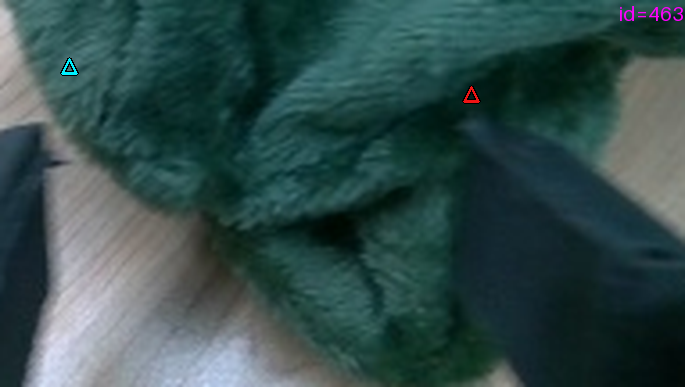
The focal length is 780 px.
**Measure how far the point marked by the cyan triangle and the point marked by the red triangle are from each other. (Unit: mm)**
50 millimetres

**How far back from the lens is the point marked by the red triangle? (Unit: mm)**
102 millimetres

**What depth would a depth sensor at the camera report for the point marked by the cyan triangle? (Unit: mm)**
92 millimetres

